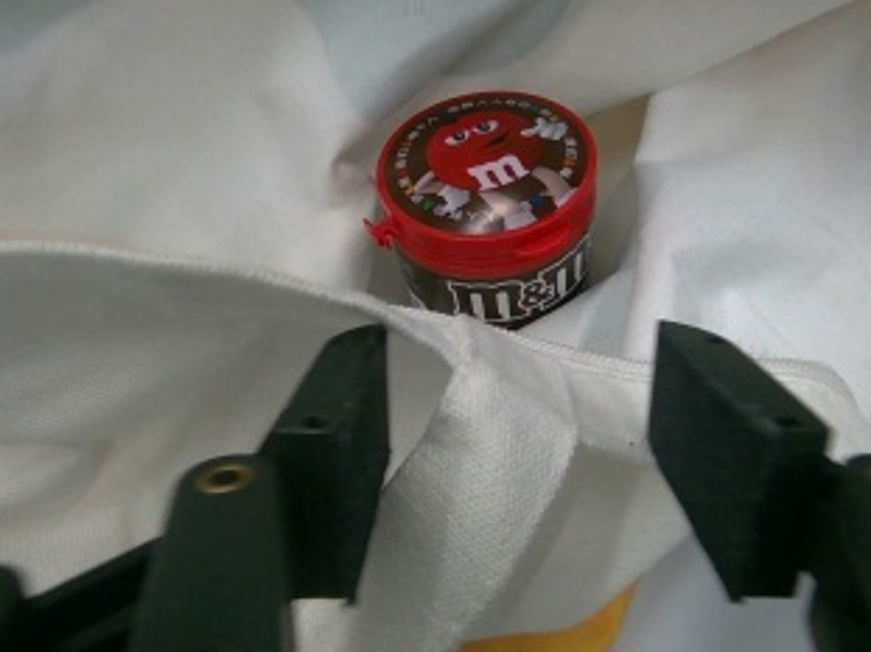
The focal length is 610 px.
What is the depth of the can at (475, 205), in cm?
17.1
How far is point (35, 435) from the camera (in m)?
0.121
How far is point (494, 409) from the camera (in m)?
0.088
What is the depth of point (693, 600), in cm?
17.1
